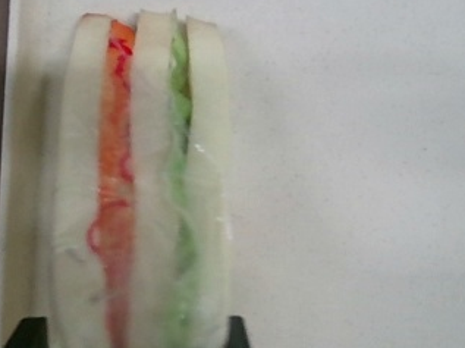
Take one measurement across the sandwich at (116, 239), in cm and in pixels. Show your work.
Actual span ≈ 4.5 cm
Endpoints: (49, 234), (227, 249)
Apparent span = √((227 - 49)² + (249 - 234)²) = 179 px
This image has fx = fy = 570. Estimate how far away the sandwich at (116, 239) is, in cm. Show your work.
Depth = focal length × actual span / apparent span = 570 × 4.5 / 179 = 14.3 cm
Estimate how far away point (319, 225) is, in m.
0.22
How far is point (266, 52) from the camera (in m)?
0.20
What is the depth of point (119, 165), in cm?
14.6
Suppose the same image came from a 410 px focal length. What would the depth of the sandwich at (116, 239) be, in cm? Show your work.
Depth = focal length × actual span / apparent span = 410 × 4.5 / 179 = 10.3 cm
